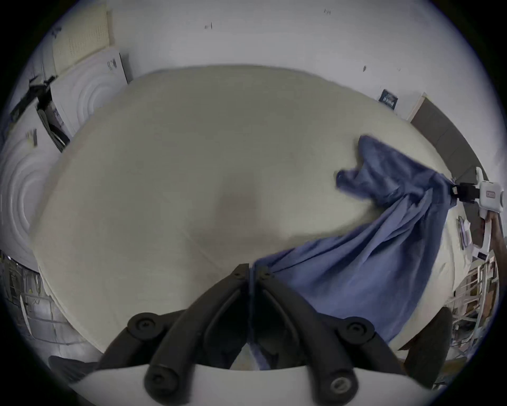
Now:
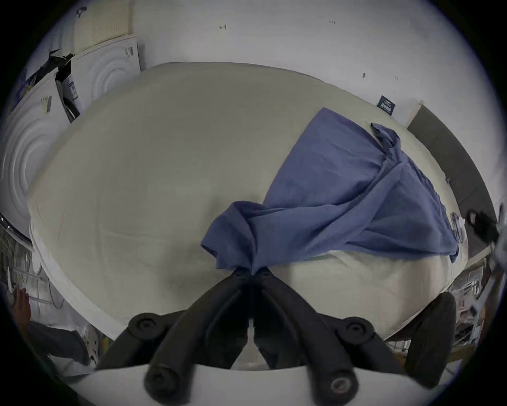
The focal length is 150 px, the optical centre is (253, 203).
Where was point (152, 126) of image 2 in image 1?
[135, 183]
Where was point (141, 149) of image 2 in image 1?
[129, 219]
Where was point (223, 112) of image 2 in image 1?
[207, 158]
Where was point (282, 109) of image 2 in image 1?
[276, 140]
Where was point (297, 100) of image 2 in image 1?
[294, 119]
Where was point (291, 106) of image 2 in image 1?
[286, 132]
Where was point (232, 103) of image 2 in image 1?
[218, 139]
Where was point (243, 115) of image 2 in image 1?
[230, 161]
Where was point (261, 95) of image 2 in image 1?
[252, 119]
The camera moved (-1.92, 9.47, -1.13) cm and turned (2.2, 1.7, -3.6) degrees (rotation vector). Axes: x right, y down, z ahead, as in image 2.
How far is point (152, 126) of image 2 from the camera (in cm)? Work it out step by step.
Match in image 1: (135, 183)
Lens distortion: too large to triangulate
Depth by eye: about 19.7 cm
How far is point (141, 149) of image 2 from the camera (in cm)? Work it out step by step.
Match in image 1: (129, 219)
Lens distortion: too large to triangulate
Depth by eye: about 16.7 cm
